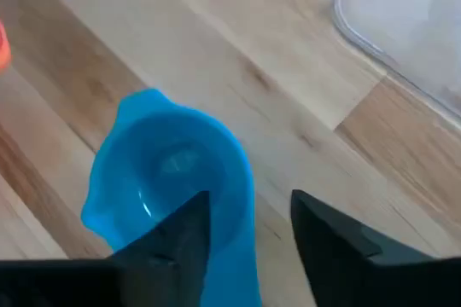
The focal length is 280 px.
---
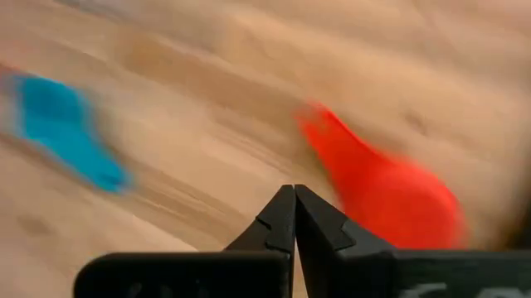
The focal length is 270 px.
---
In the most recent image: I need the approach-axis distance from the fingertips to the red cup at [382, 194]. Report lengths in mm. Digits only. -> 93
